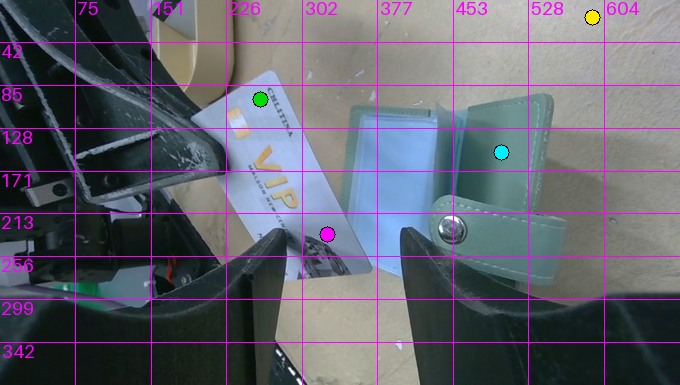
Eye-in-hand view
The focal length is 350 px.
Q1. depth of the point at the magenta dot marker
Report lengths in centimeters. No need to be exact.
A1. Roughly 14 cm.

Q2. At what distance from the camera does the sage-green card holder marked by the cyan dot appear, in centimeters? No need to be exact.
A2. Around 12 cm.

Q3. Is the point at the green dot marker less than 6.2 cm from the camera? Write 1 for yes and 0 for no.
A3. 0

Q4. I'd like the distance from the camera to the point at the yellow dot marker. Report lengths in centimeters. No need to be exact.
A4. Maybe 15 cm.

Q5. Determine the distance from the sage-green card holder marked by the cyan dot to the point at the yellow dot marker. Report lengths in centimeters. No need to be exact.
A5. Around 9 cm.

